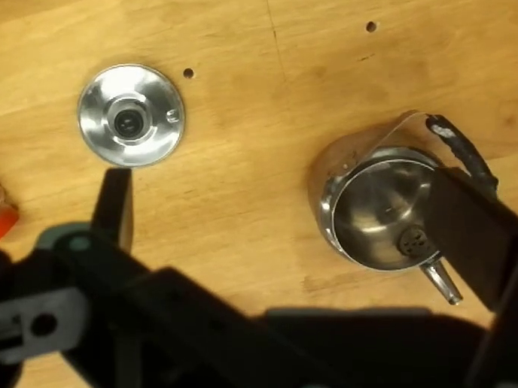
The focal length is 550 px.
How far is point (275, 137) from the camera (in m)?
0.50
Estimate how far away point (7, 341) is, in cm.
10.9
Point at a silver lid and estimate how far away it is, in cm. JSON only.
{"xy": [132, 104], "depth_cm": 47.7}
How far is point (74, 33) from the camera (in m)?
0.48
